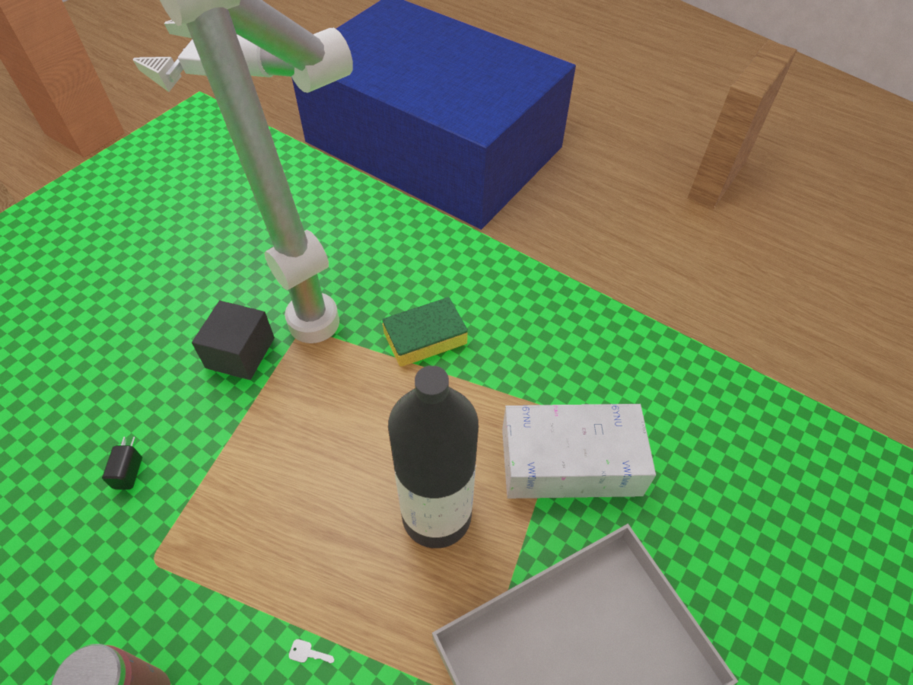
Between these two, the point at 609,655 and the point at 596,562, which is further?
the point at 596,562

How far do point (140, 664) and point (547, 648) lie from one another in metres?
0.420

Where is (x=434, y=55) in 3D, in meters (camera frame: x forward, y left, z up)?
(2.399, 0.083, 1.059)

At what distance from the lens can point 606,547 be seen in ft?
2.590

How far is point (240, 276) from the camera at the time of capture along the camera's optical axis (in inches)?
41.12

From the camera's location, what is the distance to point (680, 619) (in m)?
0.736

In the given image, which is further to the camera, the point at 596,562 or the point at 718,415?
the point at 718,415

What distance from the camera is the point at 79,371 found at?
3.069ft

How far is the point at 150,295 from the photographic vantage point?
1.019 metres

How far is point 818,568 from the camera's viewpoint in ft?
2.561

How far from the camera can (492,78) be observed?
2.316 metres

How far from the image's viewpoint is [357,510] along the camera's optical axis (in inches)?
32.16

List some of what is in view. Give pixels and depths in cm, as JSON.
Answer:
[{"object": "key", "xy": [306, 652], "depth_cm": 71.7}, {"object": "bottle", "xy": [434, 459], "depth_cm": 59.8}]

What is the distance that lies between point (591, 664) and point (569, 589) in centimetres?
8.2

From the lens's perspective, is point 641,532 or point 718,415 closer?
point 641,532

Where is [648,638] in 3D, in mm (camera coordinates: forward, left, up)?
(729, -216, -333)

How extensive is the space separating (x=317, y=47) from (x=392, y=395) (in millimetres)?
456

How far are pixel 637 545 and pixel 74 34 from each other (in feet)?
8.602
